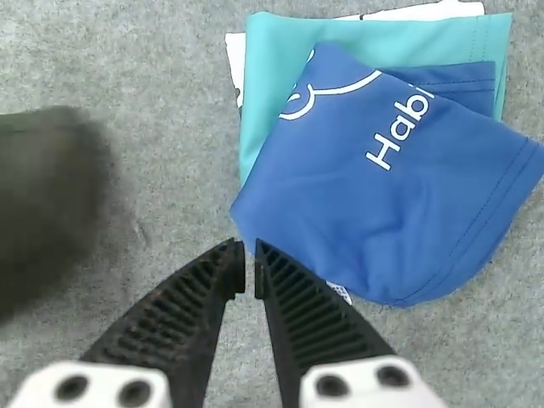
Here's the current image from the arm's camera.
1. depth from camera for the folded teal shirt at (280, 77)
[inches]
Around 9.9 inches.
2. How far away does the white shirt at (233, 50) sit from the point where this was shot? [inches]
The white shirt at (233, 50) sits about 10.3 inches away.
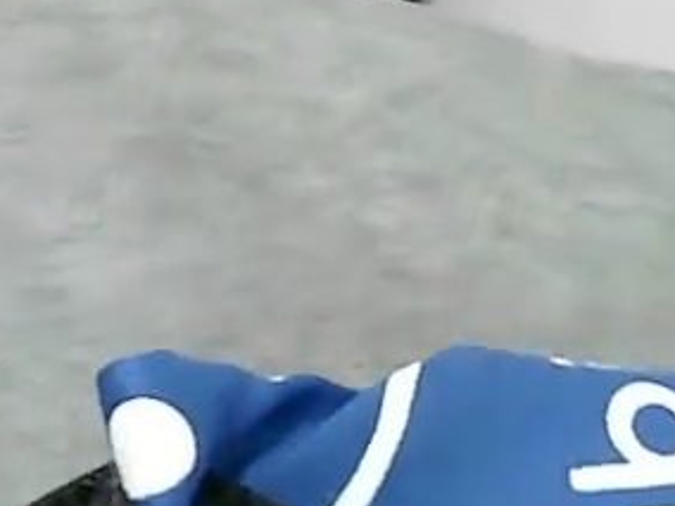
3. depth from camera for the point at (96, 267)
[inches]
Around 10.3 inches.
4. How far away does the point at (169, 473) sit from the point where this was shot? [inches]
The point at (169, 473) sits about 4.9 inches away.
